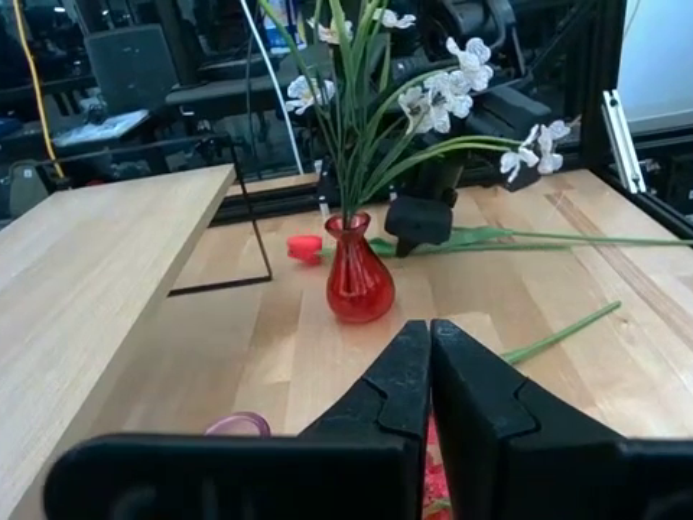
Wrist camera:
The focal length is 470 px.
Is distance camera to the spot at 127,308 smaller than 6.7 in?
No
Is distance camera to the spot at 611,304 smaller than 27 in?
Yes
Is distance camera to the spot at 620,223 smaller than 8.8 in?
No
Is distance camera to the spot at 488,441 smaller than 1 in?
No
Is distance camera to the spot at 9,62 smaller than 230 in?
Yes
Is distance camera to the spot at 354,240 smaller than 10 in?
No
